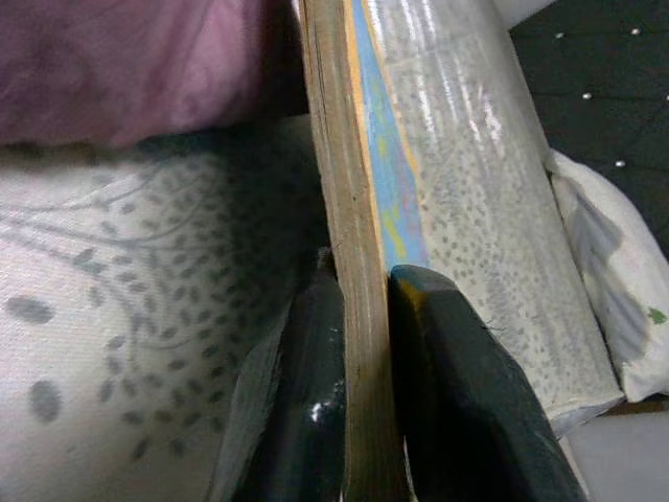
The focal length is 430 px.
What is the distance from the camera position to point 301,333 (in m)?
0.065

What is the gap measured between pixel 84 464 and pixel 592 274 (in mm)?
1175

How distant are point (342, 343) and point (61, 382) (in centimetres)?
6.6

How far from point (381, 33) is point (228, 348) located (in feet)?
1.050

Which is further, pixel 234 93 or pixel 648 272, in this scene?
pixel 648 272

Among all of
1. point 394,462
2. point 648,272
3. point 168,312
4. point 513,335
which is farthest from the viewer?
point 648,272

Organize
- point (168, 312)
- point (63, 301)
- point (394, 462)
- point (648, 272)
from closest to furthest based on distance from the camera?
point (394, 462), point (63, 301), point (168, 312), point (648, 272)

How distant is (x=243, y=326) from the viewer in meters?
0.133

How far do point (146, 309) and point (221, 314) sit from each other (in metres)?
0.023

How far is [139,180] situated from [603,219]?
117.2 cm

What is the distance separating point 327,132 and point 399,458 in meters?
0.061

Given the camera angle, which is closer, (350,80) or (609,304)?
(350,80)

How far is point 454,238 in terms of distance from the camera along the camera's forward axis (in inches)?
12.96

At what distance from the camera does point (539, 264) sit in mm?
575

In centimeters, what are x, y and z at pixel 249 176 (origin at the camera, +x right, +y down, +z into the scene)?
(-3.2, -2.7, 15.6)

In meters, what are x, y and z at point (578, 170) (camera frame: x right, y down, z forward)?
(0.642, -0.208, 1.110)

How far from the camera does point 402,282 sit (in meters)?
0.081

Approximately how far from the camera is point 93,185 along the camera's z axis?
0.109m

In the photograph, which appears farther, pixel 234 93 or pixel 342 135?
pixel 234 93

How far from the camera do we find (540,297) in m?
0.509

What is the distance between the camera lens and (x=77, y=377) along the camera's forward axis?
9.3 centimetres

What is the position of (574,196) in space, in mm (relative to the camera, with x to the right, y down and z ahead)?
(622, -140, 1095)

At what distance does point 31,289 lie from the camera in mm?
92
